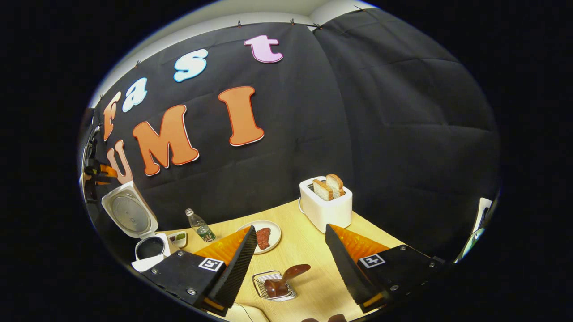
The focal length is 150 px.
(1) Is pixel x=346, y=71 or pixel x=409, y=187 the nearer one?
Solution: Pixel x=409, y=187
(2) Is pixel x=309, y=211 or pixel x=263, y=180 the nearer one?
Solution: Pixel x=309, y=211
(3) What's the distance to pixel x=339, y=73 from the camera position? (Unit: inches)
Solution: About 25.3 inches
(4) what depth is pixel x=306, y=167 at
(Unit: inches)
Solution: About 30.3 inches
(5) I'd like to know the distance between pixel x=409, y=187 and pixel x=339, y=73. (Unit: inches)
Solution: About 32.0 inches
(6) If you measured straight from pixel x=306, y=167 to pixel x=346, y=71 with a ruler, what would you get? (Unit: inches)
Solution: About 26.8 inches
(7) Say the depth of pixel x=396, y=166. (Unit: inches)
Solution: About 22.1 inches
